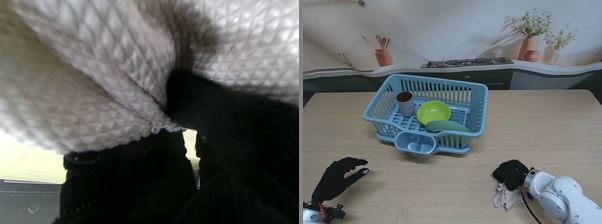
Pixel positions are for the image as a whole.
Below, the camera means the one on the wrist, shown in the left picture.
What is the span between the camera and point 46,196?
0.50 metres

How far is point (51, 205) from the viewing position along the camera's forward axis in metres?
0.50

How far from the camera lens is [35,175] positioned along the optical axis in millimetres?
332

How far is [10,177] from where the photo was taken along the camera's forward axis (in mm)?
354

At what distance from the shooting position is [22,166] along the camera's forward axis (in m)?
0.28

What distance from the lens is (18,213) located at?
461mm

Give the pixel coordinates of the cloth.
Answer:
[89, 78]

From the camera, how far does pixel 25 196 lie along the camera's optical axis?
48.2 cm

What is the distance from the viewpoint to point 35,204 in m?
0.48

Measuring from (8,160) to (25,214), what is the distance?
321 mm

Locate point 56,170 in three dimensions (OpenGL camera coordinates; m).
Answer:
(-0.147, -0.093, -0.288)

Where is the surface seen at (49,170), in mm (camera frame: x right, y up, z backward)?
(-158, -93, -289)
